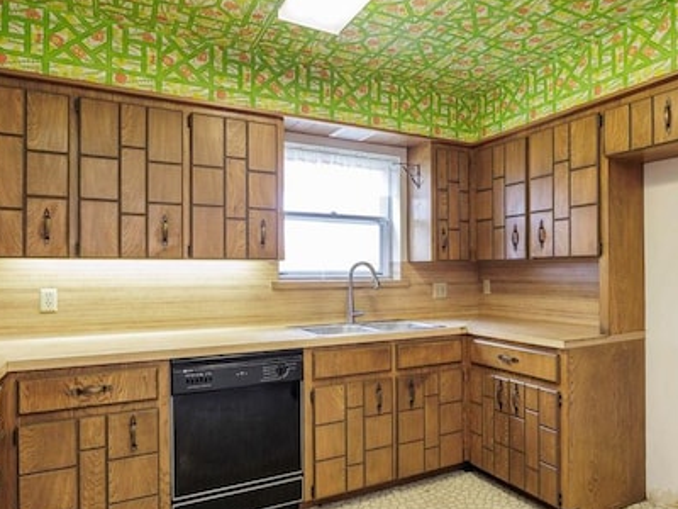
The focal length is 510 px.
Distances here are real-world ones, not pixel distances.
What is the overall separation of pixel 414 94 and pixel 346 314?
161cm

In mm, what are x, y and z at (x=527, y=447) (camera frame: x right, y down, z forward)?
(1037, 1055, 2673)

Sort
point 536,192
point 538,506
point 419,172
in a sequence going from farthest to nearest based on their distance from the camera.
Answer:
point 419,172
point 536,192
point 538,506

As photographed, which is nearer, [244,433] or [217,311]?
[244,433]

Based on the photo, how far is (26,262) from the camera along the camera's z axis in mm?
2910

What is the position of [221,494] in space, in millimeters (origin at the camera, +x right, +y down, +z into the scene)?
(-561, 1175, 2589)

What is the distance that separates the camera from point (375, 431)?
291 cm

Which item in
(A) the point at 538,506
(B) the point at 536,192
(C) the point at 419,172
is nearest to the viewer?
(A) the point at 538,506

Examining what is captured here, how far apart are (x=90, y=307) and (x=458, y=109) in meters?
2.71

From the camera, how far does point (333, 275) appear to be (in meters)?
3.62

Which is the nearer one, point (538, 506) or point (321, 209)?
point (538, 506)

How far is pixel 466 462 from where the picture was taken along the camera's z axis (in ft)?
10.4

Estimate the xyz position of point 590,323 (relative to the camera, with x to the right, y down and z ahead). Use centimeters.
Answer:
(155, 42, 297)

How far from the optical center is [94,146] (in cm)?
279

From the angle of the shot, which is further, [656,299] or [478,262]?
[478,262]

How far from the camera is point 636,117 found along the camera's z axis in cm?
247

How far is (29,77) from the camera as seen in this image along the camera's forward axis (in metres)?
2.69

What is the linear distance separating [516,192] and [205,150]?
75.5 inches

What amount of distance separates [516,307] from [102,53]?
2941 millimetres

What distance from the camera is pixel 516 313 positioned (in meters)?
3.58

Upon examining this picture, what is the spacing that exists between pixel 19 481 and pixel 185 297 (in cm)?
119

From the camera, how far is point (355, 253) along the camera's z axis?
3.72m

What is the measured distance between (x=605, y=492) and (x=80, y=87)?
134 inches
